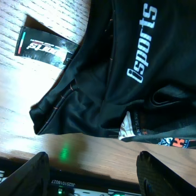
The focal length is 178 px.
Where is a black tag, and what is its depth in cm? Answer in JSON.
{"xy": [45, 45], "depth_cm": 14.9}
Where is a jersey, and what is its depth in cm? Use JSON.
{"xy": [179, 82], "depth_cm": 15.6}
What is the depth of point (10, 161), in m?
0.31
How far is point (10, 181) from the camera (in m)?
0.06
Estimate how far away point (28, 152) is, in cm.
28.4
